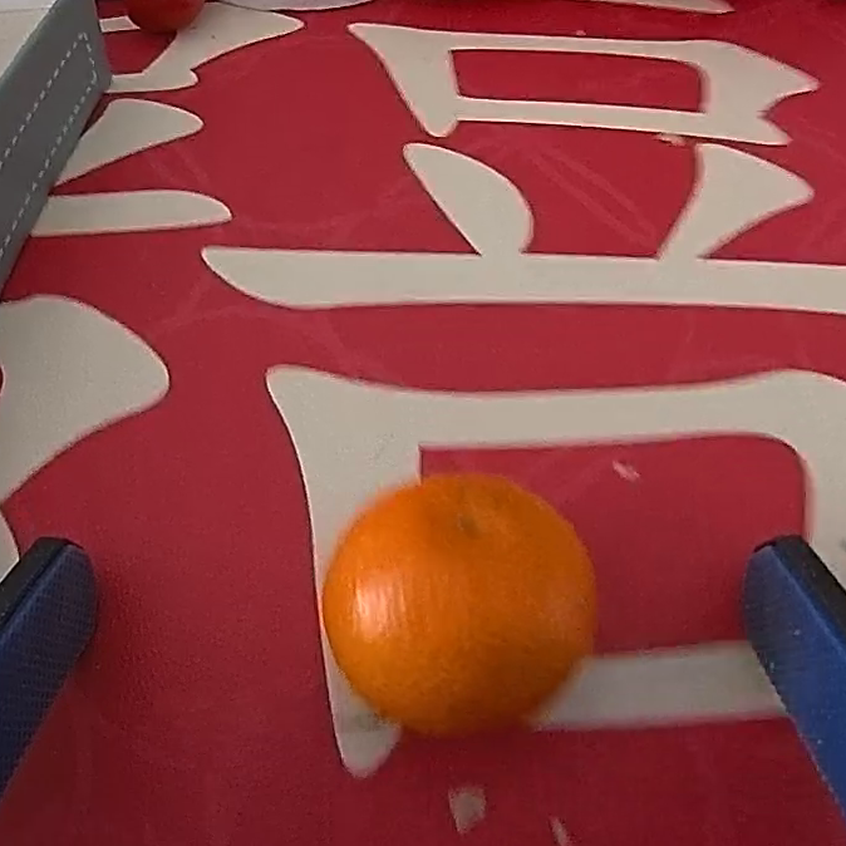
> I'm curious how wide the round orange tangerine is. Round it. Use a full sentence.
The real-world width of the round orange tangerine is close to 3 centimetres.
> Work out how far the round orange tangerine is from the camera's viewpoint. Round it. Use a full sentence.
The range from the camera to the round orange tangerine is 8 centimetres.
